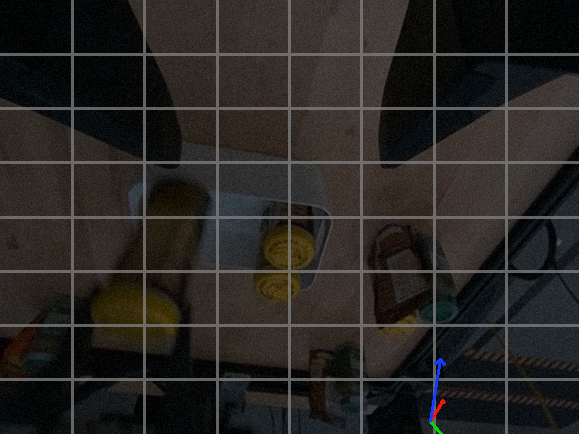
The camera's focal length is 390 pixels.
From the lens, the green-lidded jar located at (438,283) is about 44.2 cm away.
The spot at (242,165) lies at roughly 39.9 cm from the camera.
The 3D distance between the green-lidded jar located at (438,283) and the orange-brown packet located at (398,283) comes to 4.7 cm.
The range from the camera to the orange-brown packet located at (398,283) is 44.3 cm.
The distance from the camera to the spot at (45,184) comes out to 46.9 cm.
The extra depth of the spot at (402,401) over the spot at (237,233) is 197.8 cm.
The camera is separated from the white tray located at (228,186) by 36.8 cm.
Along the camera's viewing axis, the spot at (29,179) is 46.6 cm out.
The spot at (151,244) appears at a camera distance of 23.9 cm.
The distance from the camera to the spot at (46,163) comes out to 45.0 cm.
